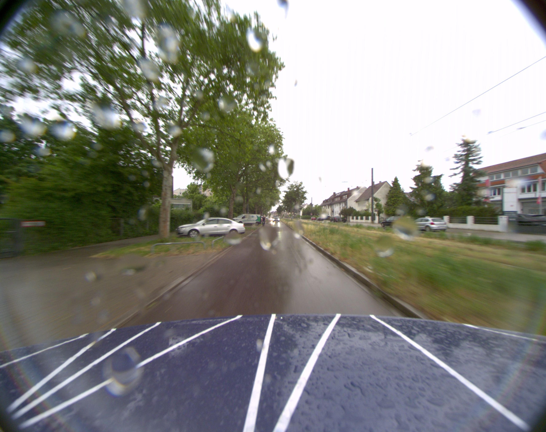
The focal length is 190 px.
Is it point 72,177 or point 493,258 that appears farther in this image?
point 72,177

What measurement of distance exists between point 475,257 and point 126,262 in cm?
1292

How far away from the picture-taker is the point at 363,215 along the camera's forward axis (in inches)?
1773

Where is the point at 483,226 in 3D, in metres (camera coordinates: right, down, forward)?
(20.38, 0.85, 18.67)

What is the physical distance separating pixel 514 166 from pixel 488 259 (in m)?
50.9

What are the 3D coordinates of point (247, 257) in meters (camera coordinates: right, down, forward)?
(-1.12, 1.62, 8.00)

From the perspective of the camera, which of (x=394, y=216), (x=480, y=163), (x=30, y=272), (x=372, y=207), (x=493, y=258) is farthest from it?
(x=394, y=216)

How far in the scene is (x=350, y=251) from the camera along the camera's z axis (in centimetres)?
727

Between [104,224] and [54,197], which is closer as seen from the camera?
[54,197]

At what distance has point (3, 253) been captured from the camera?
708cm

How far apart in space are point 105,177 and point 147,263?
691 centimetres

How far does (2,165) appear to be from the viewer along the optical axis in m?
16.1

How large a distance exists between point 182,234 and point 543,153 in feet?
203

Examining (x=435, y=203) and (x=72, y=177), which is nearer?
(x=72, y=177)

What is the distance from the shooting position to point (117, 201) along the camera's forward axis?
447 inches

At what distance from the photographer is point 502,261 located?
259 inches

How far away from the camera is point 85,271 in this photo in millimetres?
5722

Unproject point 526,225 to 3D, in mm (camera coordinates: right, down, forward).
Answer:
(20756, 575, 15743)

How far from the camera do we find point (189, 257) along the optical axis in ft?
25.0

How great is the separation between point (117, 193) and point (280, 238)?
10.4 m

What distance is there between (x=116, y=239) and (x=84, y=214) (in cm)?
222

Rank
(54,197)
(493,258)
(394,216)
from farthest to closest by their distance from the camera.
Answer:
(394,216) → (54,197) → (493,258)

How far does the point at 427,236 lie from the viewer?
44.1 ft
